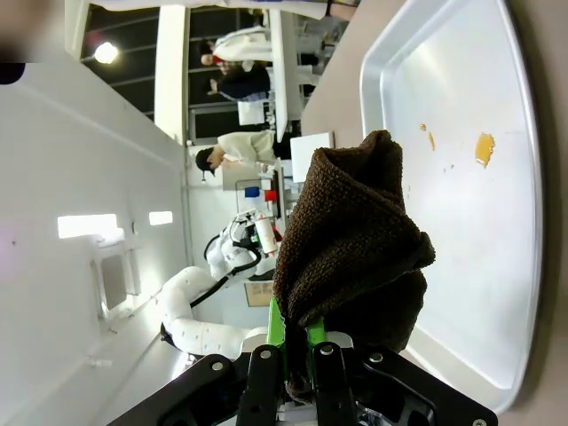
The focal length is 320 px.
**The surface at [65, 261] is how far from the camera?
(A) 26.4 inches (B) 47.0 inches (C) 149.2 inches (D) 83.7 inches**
(D)

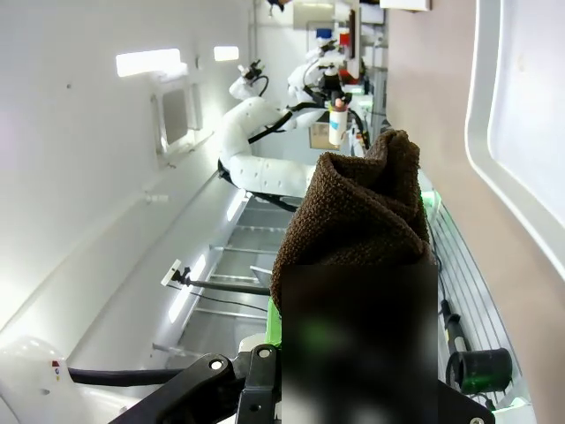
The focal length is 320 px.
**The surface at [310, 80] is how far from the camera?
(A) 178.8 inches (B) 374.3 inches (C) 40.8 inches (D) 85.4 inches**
(C)

